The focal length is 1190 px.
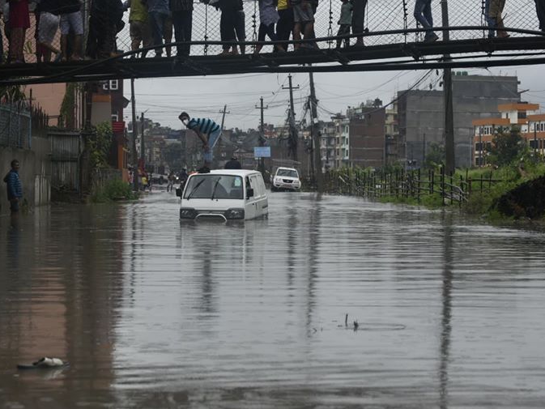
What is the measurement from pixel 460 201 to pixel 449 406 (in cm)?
4013

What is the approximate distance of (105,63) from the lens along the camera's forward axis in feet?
81.0

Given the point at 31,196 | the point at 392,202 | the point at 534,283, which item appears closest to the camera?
the point at 534,283

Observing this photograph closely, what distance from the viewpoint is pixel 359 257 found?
1964cm

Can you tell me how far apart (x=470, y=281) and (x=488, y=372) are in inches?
266

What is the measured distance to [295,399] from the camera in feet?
24.4

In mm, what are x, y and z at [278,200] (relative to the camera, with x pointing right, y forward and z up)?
(324, 59721, 203)

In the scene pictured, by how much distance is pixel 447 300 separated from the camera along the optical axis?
12905 millimetres

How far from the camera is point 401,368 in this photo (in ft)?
28.1

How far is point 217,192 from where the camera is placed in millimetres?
31001

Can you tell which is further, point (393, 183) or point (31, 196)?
point (393, 183)

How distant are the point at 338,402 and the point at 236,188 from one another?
937 inches

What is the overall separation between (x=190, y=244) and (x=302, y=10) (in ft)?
17.3

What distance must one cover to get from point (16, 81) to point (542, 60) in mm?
11247

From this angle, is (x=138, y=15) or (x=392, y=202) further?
(x=392, y=202)

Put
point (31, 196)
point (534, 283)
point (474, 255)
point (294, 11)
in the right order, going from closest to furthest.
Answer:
1. point (534, 283)
2. point (474, 255)
3. point (294, 11)
4. point (31, 196)

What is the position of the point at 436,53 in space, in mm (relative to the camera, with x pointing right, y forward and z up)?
(3236, 23619, 2981)

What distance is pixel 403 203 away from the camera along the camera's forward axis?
185ft

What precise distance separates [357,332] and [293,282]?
465 centimetres

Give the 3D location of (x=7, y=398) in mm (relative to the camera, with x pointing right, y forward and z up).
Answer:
(-1664, 7445, -1216)

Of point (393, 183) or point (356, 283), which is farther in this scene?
point (393, 183)

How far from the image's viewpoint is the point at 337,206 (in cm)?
5007

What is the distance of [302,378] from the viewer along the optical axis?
816 cm
